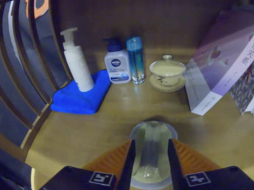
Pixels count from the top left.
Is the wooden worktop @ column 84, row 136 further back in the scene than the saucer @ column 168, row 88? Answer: no
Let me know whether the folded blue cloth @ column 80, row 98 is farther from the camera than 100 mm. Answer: yes
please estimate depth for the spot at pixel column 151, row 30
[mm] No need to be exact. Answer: 261 mm
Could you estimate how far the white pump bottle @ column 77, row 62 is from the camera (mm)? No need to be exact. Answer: 276 mm
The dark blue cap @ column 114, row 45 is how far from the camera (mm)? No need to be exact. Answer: 273 mm
